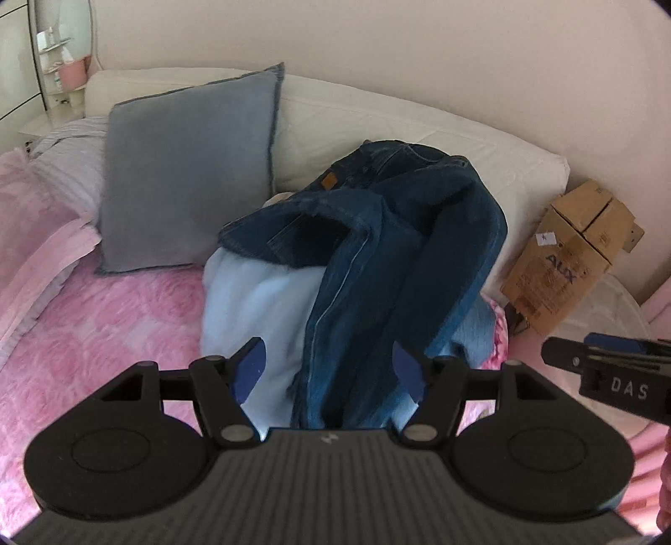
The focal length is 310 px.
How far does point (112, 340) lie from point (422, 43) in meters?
0.770

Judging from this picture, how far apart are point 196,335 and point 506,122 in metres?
0.678

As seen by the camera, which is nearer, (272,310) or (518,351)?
(272,310)

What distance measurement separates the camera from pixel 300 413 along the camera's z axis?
12.38 inches

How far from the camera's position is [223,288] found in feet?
1.373

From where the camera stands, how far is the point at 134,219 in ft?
1.618

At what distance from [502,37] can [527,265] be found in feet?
1.315

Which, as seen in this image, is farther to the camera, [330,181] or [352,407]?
[330,181]

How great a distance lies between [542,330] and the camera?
472mm

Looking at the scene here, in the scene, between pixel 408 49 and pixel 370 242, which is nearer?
pixel 370 242

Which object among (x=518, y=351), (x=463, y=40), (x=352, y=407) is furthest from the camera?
(x=518, y=351)

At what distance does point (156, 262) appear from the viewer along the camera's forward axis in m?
0.533

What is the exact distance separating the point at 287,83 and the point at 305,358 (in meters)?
0.444

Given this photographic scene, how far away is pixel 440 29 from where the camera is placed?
0.397 m

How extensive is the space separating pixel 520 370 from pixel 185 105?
569 mm

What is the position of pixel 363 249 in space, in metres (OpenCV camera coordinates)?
(0.035, -0.020, 0.329)

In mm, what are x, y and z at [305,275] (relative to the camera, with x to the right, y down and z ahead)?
(-30, 9, 389)

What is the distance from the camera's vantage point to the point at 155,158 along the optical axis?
18.06 inches

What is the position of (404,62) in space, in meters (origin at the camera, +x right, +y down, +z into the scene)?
(0.133, -0.367, 0.462)

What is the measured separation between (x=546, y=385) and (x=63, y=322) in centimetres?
73.3

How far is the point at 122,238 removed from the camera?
50.8 centimetres

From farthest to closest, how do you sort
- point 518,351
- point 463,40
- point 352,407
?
1. point 518,351
2. point 463,40
3. point 352,407

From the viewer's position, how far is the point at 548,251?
1.358 ft
